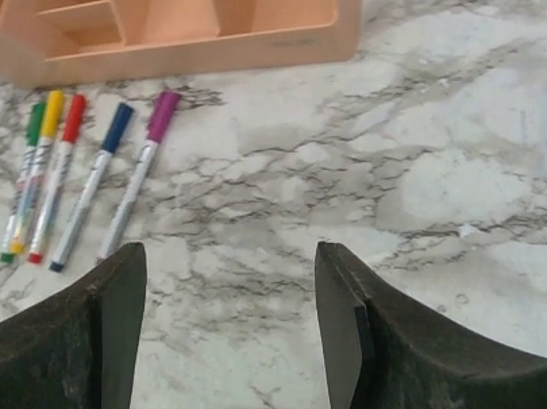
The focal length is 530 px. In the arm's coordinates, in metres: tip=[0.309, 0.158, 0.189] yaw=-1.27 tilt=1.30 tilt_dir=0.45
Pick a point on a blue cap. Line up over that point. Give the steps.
Blue cap: pixel (124, 111)
Going straight down, the gripper lands at: (379, 323)
Error right in the picture: about -0.178 m
Error up in the picture: about 0.171 m
Picture right, in the arm's axes = (cos(yaw), sin(yaw)) = (cos(-1.27), sin(-1.27)) = (0.296, -0.955)
Picture up, in the arm's axes = (-sin(yaw), cos(yaw)) = (0.955, 0.296)
Move = error right * picture right + error up * picture up = -0.178 * (0.296, -0.955) + 0.171 * (0.955, 0.296) = (0.111, 0.221) m
New position = tip + move = (0.309, 0.158) + (0.111, 0.221) = (0.420, 0.379) m
Distance to move = sqrt(0.111^2 + 0.221^2) = 0.247 m
Already lined up (within 0.02 m)? 0.247 >= 0.02, so no
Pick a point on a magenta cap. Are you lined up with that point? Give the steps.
Magenta cap: pixel (166, 103)
Going straight down, the gripper lands at: (379, 323)
Error right in the picture: about -0.139 m
Error up in the picture: about 0.167 m
Picture right, in the arm's axes = (cos(yaw), sin(yaw)) = (cos(-1.27), sin(-1.27)) = (0.296, -0.955)
Picture up, in the arm's axes = (-sin(yaw), cos(yaw)) = (0.955, 0.296)
Move = error right * picture right + error up * picture up = -0.139 * (0.296, -0.955) + 0.167 * (0.955, 0.296) = (0.118, 0.182) m
New position = tip + move = (0.309, 0.158) + (0.118, 0.182) = (0.427, 0.340) m
Distance to move = sqrt(0.118^2 + 0.182^2) = 0.217 m
Lined up (within 0.02 m)? 0.217 >= 0.02, so no
